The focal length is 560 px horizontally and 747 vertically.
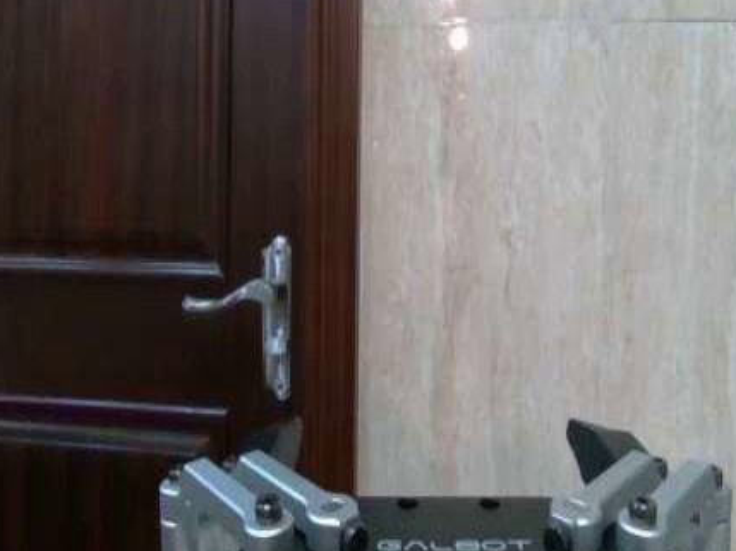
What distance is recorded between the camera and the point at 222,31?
69.6cm

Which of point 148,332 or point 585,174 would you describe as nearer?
point 585,174

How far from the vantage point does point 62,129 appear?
0.743 metres

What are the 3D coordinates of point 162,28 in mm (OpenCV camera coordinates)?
(-257, -234, 711)

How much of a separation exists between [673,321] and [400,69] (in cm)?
33.1

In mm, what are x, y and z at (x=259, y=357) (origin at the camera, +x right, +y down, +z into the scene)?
(-132, 76, 708)

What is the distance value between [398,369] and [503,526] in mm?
445

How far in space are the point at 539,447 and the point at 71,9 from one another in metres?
0.700

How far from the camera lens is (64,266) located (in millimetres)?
752

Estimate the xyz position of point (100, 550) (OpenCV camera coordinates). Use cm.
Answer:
(-34.9, 26.9, 76.4)

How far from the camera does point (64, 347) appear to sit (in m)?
0.757

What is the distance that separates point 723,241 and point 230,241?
1.805 feet

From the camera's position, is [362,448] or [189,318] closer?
[362,448]

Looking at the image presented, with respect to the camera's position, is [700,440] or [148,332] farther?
[148,332]

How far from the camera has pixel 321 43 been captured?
0.558 meters

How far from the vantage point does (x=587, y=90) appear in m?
0.530

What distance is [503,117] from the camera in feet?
1.789

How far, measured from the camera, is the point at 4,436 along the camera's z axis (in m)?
0.779

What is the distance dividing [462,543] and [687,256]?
0.495 m

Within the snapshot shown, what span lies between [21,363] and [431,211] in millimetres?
576

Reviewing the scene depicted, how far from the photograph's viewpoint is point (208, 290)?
716 millimetres
